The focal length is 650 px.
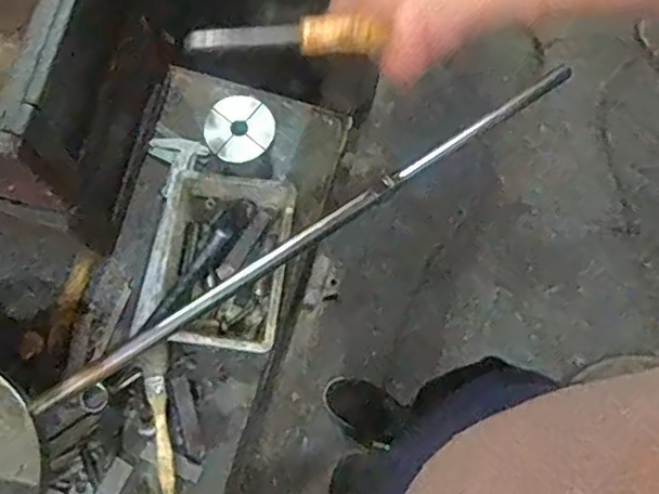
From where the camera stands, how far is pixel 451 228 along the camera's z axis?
4.960 feet

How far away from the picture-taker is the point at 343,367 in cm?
139.3

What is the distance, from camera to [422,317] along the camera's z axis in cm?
144.3

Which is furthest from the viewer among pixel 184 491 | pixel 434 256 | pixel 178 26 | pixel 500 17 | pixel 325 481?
pixel 434 256

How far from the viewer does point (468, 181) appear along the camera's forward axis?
1554 millimetres

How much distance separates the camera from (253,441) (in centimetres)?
133.3

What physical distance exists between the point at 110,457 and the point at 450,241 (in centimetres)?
102.9

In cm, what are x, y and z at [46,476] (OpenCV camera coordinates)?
(-26.4, 21.4, 59.5)

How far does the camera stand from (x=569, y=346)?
1.439 meters

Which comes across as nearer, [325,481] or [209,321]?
[209,321]

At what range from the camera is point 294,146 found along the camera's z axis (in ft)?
2.349

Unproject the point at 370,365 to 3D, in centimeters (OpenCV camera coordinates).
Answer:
(8.4, 25.0, 140.4)

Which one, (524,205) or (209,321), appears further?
(524,205)

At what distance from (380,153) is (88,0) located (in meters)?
0.876

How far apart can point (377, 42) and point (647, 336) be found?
1.253m

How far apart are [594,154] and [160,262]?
122.8cm

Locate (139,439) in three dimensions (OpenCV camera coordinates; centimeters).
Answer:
(-18.6, 18.8, 63.1)

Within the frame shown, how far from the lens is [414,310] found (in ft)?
4.747

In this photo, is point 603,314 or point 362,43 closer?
point 362,43

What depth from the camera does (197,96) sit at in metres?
0.726

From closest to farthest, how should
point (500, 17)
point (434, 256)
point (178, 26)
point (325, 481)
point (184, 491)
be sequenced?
point (500, 17), point (184, 491), point (178, 26), point (325, 481), point (434, 256)

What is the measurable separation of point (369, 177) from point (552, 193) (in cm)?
42.2

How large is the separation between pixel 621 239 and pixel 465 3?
1244 millimetres
